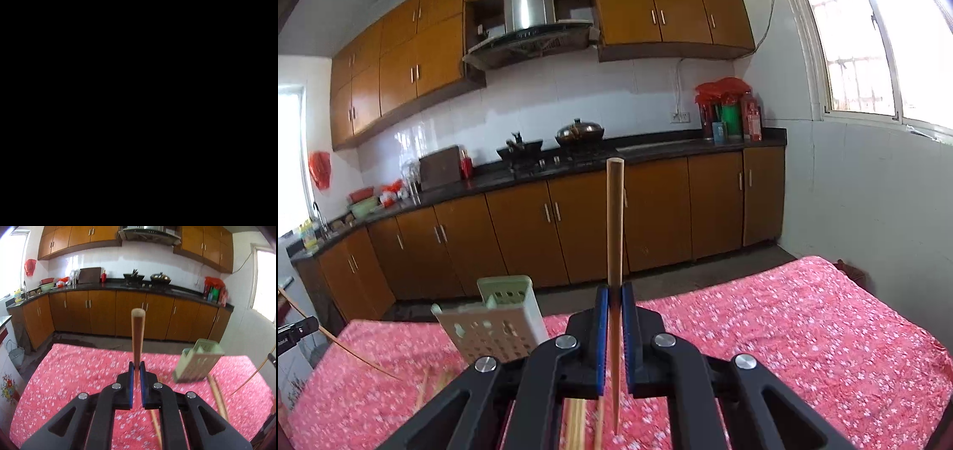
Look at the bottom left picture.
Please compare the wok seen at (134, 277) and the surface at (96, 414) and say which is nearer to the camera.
It's the surface at (96, 414).

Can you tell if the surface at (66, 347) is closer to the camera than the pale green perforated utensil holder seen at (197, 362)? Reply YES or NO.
NO

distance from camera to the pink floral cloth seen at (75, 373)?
That's 30.9 centimeters.

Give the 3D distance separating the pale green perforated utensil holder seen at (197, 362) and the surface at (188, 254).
Looks like 186.8 centimeters.

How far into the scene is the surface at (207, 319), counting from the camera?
Somewhere near 145.9 centimeters.

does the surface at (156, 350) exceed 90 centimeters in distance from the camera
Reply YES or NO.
YES

